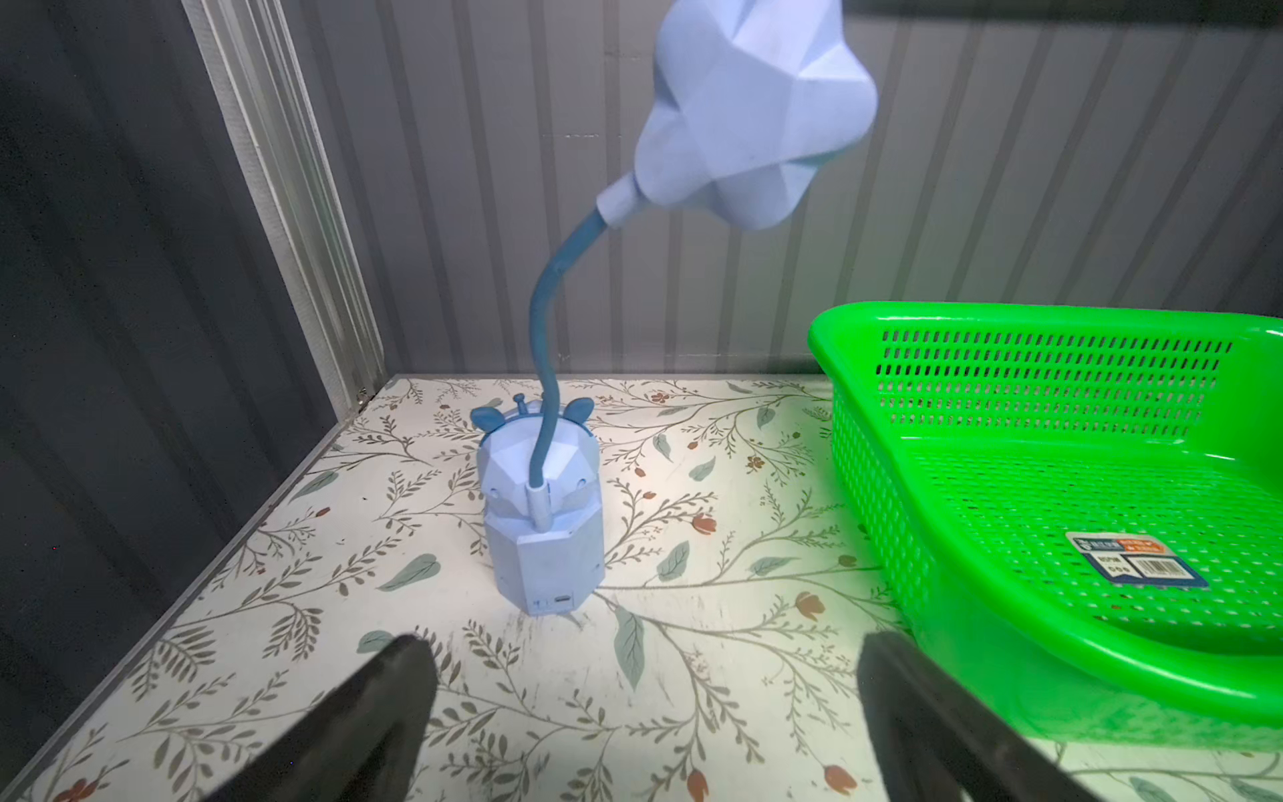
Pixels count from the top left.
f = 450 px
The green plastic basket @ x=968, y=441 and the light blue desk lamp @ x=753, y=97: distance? Best guess: 0.351 meters.
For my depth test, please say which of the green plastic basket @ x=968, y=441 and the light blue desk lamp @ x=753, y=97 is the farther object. The green plastic basket.
